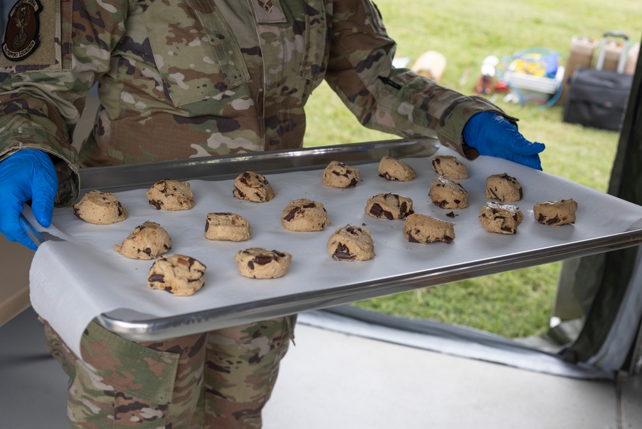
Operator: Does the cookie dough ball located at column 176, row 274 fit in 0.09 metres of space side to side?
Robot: Yep.
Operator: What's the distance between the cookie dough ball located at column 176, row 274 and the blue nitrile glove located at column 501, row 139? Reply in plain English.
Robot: Taking depth into account, the cookie dough ball located at column 176, row 274 and the blue nitrile glove located at column 501, row 139 are 0.6 metres apart.
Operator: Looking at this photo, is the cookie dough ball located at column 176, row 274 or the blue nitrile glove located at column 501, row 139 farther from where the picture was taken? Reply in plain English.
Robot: Ranking the cookie dough ball located at column 176, row 274 and the blue nitrile glove located at column 501, row 139 by depth, the farther comes out as the blue nitrile glove.
